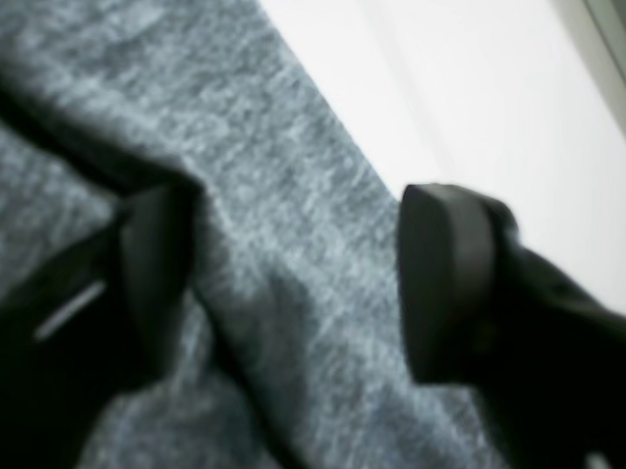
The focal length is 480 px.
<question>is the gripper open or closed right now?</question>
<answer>it's open</answer>
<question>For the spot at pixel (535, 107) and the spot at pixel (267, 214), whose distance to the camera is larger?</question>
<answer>The spot at pixel (535, 107)</answer>
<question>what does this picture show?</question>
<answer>a close-up of folded or rumpled heathered blue-grey fabric on a white surface, with two blurry dark gripper fingers in front of it.</answer>
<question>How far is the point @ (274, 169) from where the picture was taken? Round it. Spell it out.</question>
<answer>Sixteen centimetres</answer>
